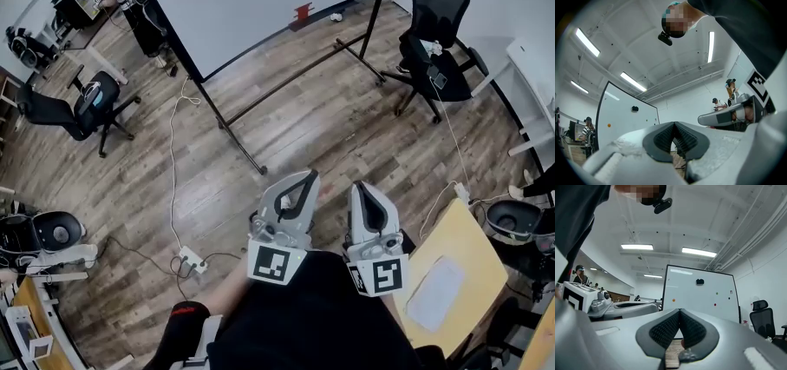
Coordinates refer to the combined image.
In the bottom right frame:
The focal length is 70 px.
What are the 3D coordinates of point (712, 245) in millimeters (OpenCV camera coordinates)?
(1854, -1438, 2576)

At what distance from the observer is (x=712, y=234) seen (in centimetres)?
206.3

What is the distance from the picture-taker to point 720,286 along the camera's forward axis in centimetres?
89.3

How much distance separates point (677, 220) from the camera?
1916mm

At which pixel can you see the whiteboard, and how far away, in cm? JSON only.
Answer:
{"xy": [693, 301], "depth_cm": 79.6}

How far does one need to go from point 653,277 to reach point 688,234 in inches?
182.64

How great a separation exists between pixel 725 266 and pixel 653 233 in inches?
131.97

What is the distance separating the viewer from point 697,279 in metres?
0.909

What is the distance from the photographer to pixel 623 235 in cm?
256.4

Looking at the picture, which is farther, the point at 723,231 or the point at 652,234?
the point at 652,234

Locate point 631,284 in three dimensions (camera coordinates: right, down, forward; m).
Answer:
(-3.390, 0.577, 5.607)

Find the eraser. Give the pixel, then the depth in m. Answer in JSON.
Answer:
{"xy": [700, 281], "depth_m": 0.867}

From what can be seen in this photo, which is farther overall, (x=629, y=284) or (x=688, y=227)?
(x=629, y=284)

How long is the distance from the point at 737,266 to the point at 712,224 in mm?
2038

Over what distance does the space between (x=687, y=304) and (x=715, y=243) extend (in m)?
2.990

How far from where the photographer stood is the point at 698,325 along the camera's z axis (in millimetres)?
67

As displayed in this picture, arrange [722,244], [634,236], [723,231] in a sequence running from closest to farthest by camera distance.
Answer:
[723,231] → [722,244] → [634,236]

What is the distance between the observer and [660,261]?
4.185m

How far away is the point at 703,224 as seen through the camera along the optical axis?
1.837 metres
